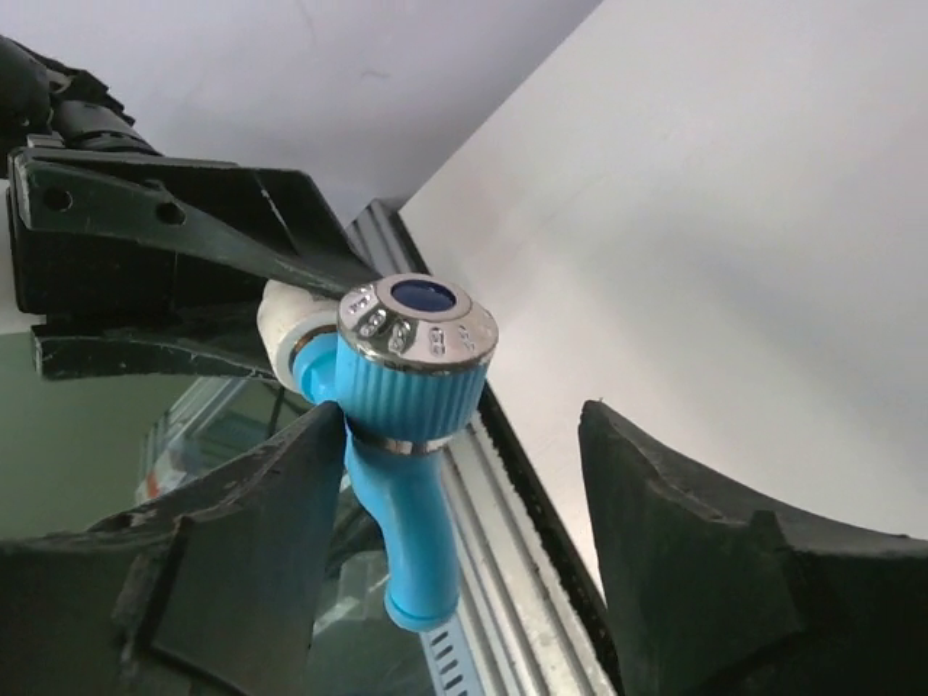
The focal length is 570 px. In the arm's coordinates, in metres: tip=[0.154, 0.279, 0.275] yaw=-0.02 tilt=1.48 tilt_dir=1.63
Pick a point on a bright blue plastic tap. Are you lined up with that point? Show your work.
Bright blue plastic tap: pixel (403, 363)
Going straight down, the gripper lands at: (461, 411)
Gap right in the image ≈ 0.005 m (measured parallel to the ground, though from here the point appears left of the landing spot)
Gap up in the image ≈ 0.000 m
Image right, in the arm's axes = (cos(yaw), sin(yaw)) = (cos(-0.02), sin(-0.02)) = (1.000, -0.020)
Image up, in the arm's axes = (-sin(yaw), cos(yaw)) = (0.020, 1.000)
Move = gap right × image right + gap up × image up = 0.005 × (1.000, -0.020) + 0.000 × (0.020, 1.000) = (0.005, 0.000) m
New position = tip + move = (0.154, 0.279) + (0.005, 0.000) = (0.159, 0.279) m
Distance to move = √(0.005² + 0.000²) = 0.005 m
Lined up (within 0.02 m)? 0.005 < 0.02, so yes
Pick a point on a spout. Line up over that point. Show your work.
Spout: pixel (400, 493)
Going straight down, the gripper lands at: (461, 411)
Gap right in the image ≈ -0.019 m
Gap up in the image ≈ -0.018 m
Image right, in the arm's axes = (cos(yaw), sin(yaw)) = (cos(-0.02), sin(-0.02)) = (1.000, -0.020)
Image up, in the arm's axes = (-sin(yaw), cos(yaw)) = (0.020, 1.000)
Move = gap right × image right + gap up × image up = -0.019 × (1.000, -0.020) + (-0.018) × (0.020, 1.000) = (-0.019, -0.018) m
New position = tip + move = (0.154, 0.279) + (-0.019, -0.018) = (0.135, 0.261) m
Distance to move = √((-0.019)² + (-0.018)²) = 0.026 m
Lined up before moving (within 0.02 m)? 0.026 ≥ 0.02, so no
